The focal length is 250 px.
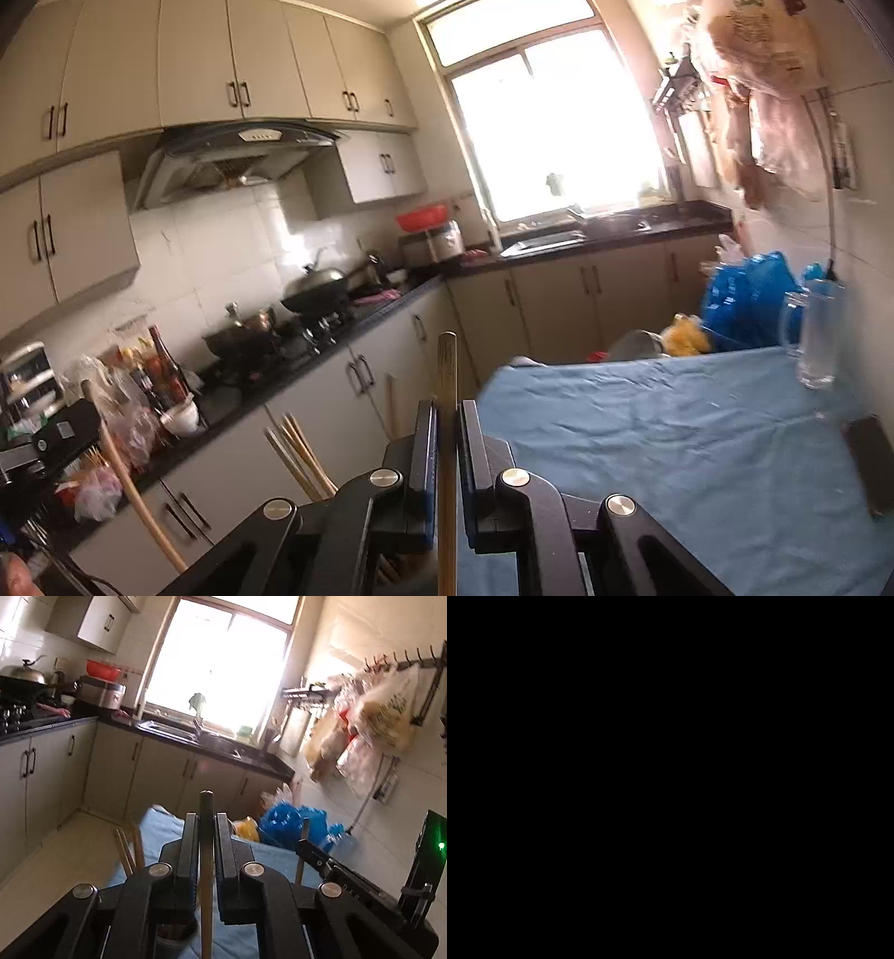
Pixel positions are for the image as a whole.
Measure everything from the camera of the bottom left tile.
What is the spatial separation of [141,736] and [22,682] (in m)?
0.890

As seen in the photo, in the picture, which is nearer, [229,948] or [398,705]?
[229,948]

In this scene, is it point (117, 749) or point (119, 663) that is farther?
point (119, 663)

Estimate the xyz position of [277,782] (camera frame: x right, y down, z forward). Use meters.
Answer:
(0.389, 0.038, 1.764)

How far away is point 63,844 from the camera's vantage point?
4.263ft

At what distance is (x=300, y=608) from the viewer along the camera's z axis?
190.0 centimetres

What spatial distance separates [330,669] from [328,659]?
0.397ft

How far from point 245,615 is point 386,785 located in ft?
6.579

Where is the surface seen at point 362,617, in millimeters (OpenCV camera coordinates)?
(920, -994, 1165)

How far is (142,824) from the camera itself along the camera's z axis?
0.672m

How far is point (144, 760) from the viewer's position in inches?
65.20

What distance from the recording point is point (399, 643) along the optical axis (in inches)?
32.60

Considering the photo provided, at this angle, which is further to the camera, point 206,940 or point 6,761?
point 6,761

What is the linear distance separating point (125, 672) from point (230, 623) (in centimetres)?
107.9

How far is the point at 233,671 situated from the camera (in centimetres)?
212.8

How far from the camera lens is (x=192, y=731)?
2118 mm

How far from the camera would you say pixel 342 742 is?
1143mm

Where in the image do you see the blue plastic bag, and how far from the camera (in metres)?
[294, 821], 1.055 metres
